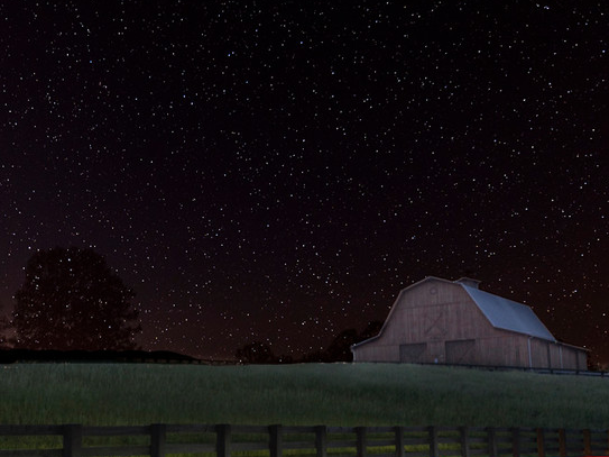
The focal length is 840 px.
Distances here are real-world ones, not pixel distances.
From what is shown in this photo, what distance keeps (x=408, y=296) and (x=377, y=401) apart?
101ft

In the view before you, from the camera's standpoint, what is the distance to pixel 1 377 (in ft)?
122

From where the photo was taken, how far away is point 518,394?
46288 mm

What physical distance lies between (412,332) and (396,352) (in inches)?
79.6

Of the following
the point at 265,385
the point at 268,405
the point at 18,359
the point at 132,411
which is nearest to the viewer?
the point at 132,411

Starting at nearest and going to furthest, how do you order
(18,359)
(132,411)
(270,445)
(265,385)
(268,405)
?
(270,445) → (132,411) → (268,405) → (265,385) → (18,359)

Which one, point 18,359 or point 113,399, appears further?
point 18,359

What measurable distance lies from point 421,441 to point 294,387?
17371 millimetres

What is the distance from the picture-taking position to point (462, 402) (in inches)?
1649

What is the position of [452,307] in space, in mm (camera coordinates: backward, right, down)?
(-66465, 11256, 6091)

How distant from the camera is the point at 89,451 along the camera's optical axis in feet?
44.6

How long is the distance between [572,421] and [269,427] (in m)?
26.3

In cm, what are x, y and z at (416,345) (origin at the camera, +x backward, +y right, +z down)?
(-6814, 879, 931)

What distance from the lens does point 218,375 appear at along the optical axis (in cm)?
4526

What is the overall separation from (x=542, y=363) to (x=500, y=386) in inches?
784

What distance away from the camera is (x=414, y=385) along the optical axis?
4690 centimetres

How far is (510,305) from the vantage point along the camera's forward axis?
3020 inches

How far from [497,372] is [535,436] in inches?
1028

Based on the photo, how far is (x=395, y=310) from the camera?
70056 mm

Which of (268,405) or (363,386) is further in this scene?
(363,386)

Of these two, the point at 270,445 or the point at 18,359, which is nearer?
the point at 270,445

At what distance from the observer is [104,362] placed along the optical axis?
56.4m

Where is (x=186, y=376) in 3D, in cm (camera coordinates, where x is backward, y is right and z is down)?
(-4339, -614, 775)
